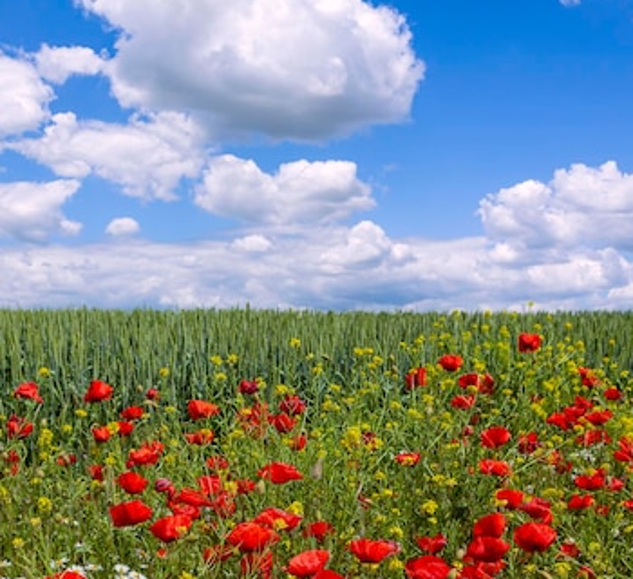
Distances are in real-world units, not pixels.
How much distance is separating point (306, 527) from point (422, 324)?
26.1ft

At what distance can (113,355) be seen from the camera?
335 inches

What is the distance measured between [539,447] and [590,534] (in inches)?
47.2

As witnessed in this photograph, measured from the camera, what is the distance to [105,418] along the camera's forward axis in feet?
26.1

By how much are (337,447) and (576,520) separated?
5.52 ft

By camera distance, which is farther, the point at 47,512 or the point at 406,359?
the point at 406,359

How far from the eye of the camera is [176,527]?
9.11 feet

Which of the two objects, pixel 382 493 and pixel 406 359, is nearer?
pixel 382 493

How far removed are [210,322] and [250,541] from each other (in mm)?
7144

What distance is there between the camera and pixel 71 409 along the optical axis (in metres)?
7.97

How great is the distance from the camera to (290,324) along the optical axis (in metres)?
10.2

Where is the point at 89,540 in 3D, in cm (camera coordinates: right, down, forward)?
(-99, 110, 404)

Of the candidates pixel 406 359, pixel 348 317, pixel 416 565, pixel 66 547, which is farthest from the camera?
pixel 348 317

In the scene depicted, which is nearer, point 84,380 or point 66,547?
point 66,547

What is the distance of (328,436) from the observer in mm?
6189

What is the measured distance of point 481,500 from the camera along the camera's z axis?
14.7ft

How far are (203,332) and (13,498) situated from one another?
15.6ft

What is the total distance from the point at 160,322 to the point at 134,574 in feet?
22.8

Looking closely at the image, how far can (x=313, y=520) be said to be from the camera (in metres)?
3.93

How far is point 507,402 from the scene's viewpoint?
7.27 metres

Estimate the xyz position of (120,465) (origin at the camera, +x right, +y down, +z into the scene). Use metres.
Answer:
(-1.17, 1.05, 5.53)

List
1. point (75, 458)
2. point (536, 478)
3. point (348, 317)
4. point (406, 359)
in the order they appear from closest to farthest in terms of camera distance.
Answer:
point (536, 478), point (75, 458), point (406, 359), point (348, 317)

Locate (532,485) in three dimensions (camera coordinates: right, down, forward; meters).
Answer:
(1.12, 1.02, 4.83)
